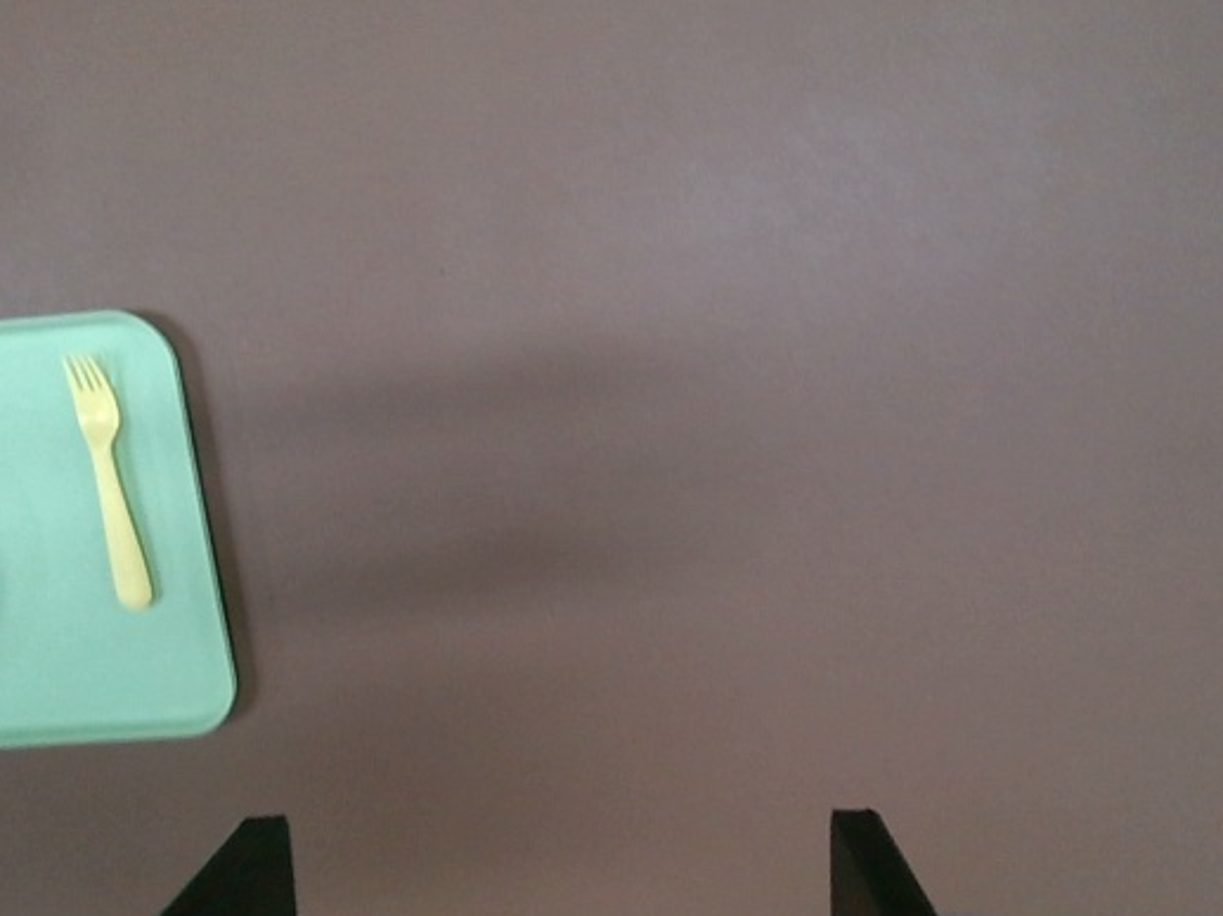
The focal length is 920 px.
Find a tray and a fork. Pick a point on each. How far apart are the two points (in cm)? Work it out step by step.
Tray: pixel (74, 654), depth ≈ 57.8 cm
Fork: pixel (109, 481), depth ≈ 54.9 cm
Difference across the image ≈ 11.6 cm
Depth difference = 57.8 - 54.9 = 2.9 cm
Total distance = sqrt(difference across the image^2 + depth difference^2) = sqrt(11.6^2 + 2.9^2) = 12.0 cm
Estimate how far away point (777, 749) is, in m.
0.58
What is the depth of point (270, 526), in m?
0.56
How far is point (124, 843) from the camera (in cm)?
61.2
